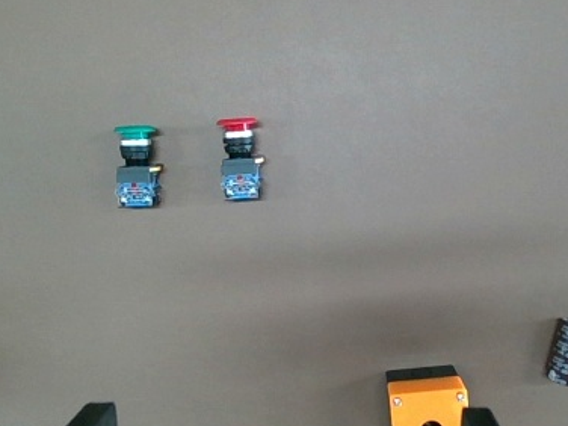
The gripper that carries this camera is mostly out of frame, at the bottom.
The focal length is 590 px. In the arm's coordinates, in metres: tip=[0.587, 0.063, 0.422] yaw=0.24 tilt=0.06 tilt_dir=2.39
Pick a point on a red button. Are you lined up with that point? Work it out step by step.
Red button: pixel (242, 160)
Where the gripper would land: (332, 240)
Gap right in the picture ≈ -0.084 m
Gap up in the picture ≈ 0.080 m
Picture right, in the arm's axes = (cos(yaw), sin(yaw)) = (cos(0.24), sin(0.24)) = (0.971, 0.238)
Picture up, in the arm's axes = (-sin(yaw), cos(yaw)) = (-0.238, 0.971)
Move = gap right * picture right + gap up * picture up = -0.084 * (0.971, 0.238) + 0.080 * (-0.238, 0.971) = (-0.101, 0.058) m
Target = tip + move = (0.587, 0.063) + (-0.101, 0.058) = (0.486, 0.121) m
Distance to move = sqrt((-0.101)^2 + 0.058^2) = 0.116 m
Lined up (within 0.02 m)? 0.116 >= 0.02, so no
